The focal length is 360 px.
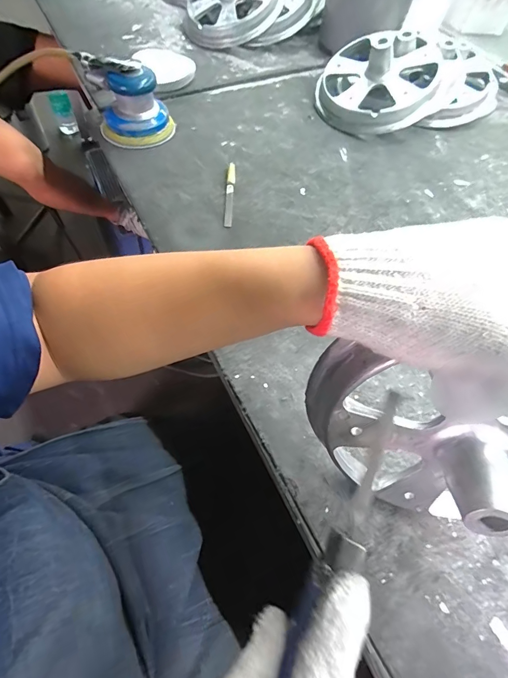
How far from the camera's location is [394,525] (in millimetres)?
336

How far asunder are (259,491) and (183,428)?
143 millimetres

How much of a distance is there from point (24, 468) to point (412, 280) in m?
0.440

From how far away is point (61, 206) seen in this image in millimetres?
889

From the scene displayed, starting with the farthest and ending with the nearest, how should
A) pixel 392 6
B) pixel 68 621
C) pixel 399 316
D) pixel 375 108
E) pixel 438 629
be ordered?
pixel 392 6 → pixel 375 108 → pixel 438 629 → pixel 68 621 → pixel 399 316

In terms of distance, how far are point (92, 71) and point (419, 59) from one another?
0.528 m

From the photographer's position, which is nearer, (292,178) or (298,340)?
(298,340)

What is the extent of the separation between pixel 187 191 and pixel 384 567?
1.605 feet

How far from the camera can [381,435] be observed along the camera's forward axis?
266 millimetres

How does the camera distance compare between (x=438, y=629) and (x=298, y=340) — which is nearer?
(x=438, y=629)

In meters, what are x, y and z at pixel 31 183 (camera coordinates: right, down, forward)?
(-0.524, -0.366, 0.795)

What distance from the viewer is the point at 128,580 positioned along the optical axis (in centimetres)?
35.2

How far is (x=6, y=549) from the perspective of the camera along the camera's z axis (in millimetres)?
232

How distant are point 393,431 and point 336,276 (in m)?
0.137

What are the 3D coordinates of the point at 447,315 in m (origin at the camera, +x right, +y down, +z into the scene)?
(0.089, -0.012, 0.174)

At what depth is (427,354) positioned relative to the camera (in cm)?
18.5

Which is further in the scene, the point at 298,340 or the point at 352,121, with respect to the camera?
the point at 352,121

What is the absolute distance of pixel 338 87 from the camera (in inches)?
26.20

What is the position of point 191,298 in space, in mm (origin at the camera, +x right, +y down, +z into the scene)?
(-40, -26, 225)

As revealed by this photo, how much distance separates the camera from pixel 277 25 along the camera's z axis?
0.688m

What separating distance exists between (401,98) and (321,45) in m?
0.304

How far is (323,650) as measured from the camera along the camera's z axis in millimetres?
200

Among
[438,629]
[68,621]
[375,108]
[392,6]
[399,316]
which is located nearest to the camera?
[399,316]
